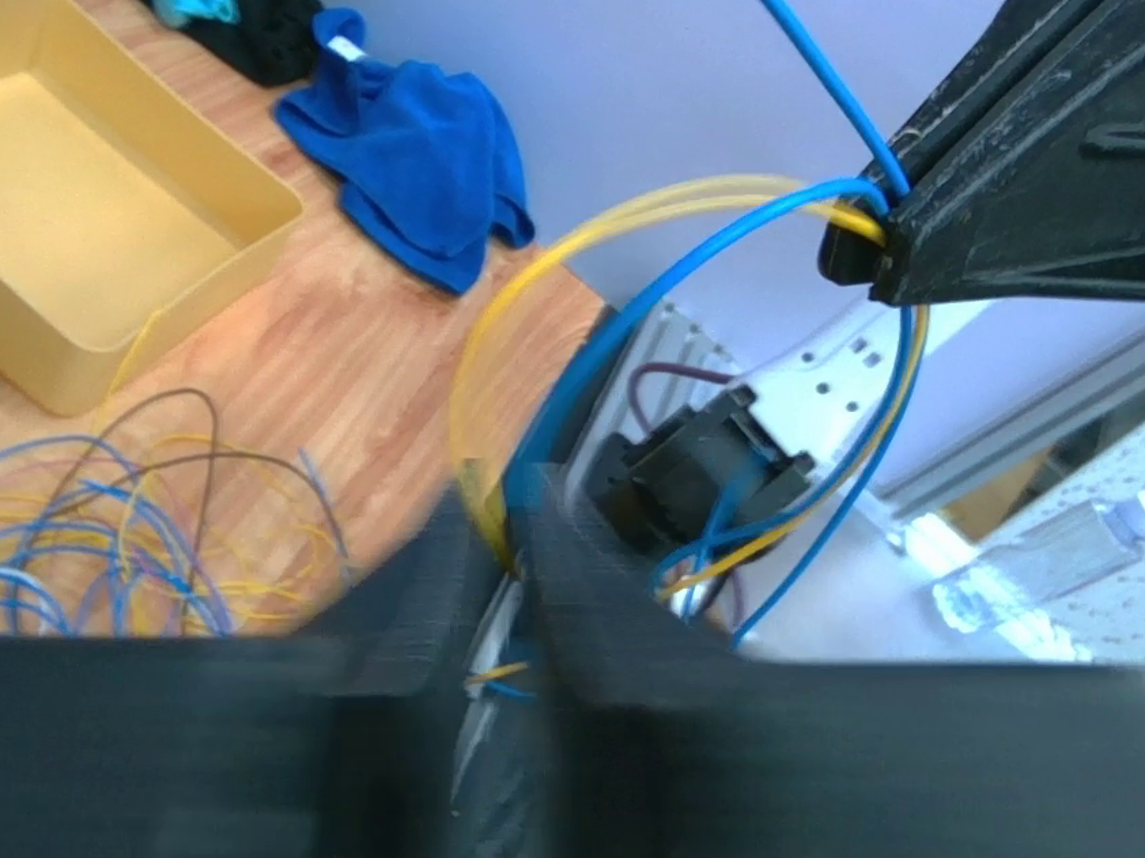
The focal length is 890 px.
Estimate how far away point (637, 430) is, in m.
0.68
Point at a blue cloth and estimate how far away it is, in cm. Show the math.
Position in the image: (400, 125)
Edge pixels: (320, 54), (511, 245)
Size in the image = √((511 - 320)² + (245 - 54)²) = 270 px
Real size ≈ 20.7 cm
Depth = focal length × real size / size in the image = 890 × 20.7 / 270 = 68.2 cm
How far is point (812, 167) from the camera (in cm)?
69.9
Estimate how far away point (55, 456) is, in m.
0.41
